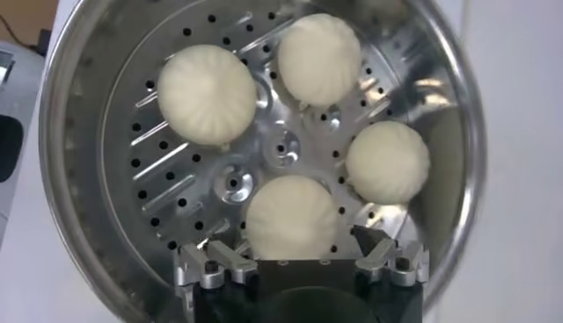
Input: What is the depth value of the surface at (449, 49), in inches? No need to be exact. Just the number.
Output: 9
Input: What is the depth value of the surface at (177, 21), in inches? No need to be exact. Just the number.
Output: 9
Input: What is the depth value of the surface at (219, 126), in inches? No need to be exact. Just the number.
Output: 8
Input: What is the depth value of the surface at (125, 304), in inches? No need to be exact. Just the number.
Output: 7
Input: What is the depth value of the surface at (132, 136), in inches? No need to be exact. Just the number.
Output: 9
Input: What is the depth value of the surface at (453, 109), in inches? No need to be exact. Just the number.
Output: 10
